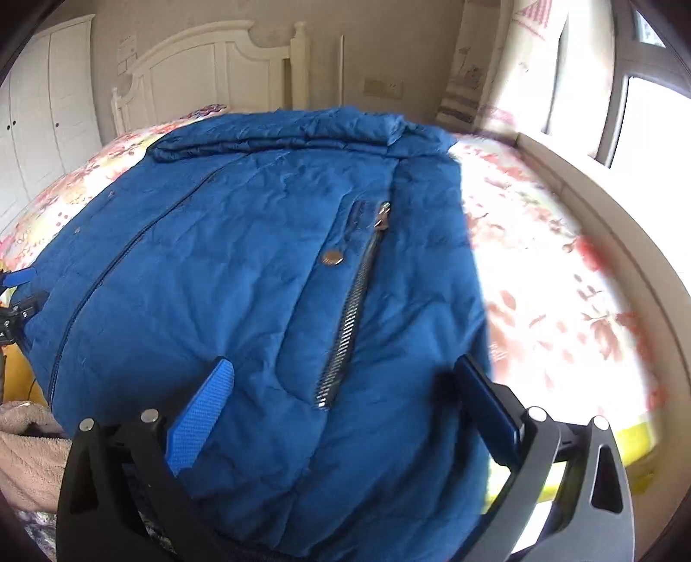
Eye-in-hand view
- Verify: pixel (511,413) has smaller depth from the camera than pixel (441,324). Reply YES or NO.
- YES
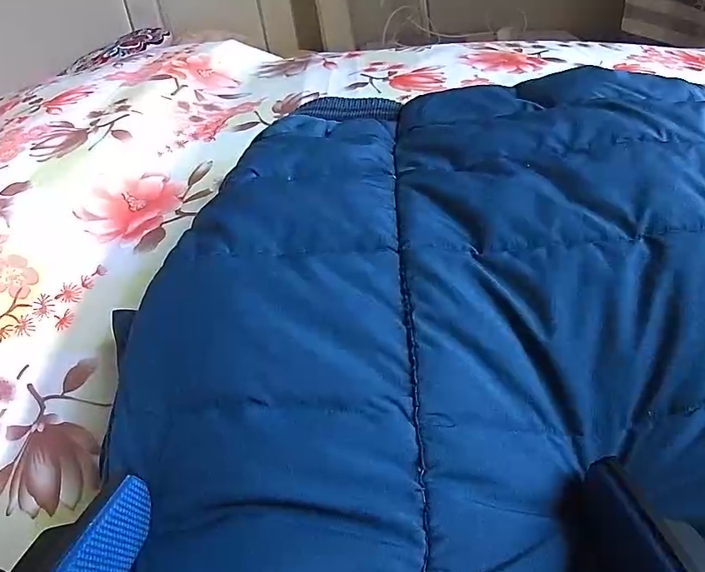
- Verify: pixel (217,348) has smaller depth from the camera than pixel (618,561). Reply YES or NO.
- NO
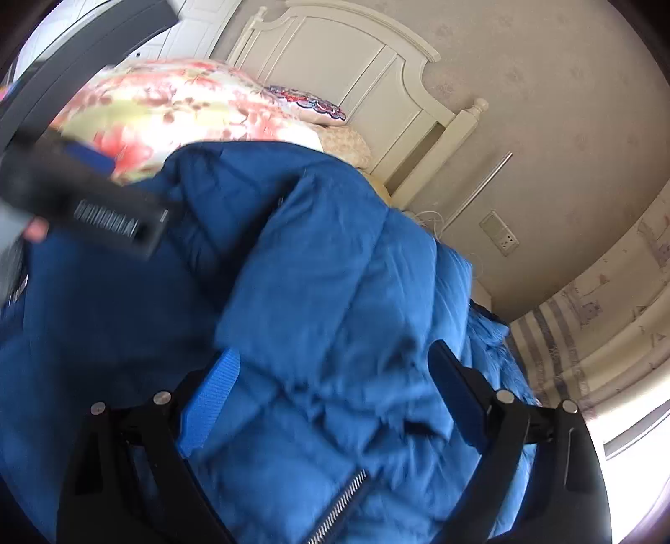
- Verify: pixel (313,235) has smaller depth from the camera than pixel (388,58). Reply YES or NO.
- YES
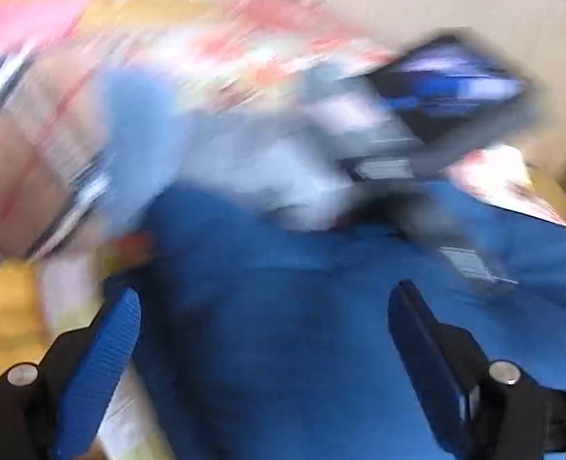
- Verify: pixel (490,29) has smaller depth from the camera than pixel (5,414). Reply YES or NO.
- NO
